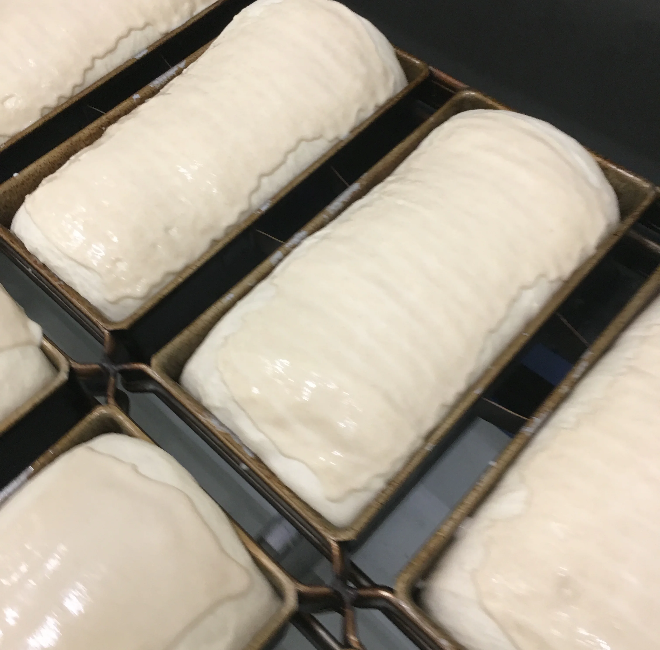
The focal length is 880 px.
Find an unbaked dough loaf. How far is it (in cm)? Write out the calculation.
Pixel: (402, 305)
Opposite edges: (250, 447), (573, 140)
Apparent size = √((573 - 250)² + (447 - 140)²) = 446 px
Actual size ≈ 23.9 cm
Distance from the camera = focal length · actual size / apparent size = 880 · 23.9 / 446 = 47.2 cm
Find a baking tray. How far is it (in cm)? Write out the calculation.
Pixel: (438, 438)
Opposite edges: (224, 454), (612, 165)
Apparent size = √((612 - 224)² + (454 - 165)²) = 484 px
Actual size ≈ 26.1 cm
Distance from the camera = focal length · actual size / apparent size = 880 · 26.1 / 484 = 47.5 cm
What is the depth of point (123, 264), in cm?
50.4
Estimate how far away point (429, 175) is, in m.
0.51
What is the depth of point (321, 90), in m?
0.56
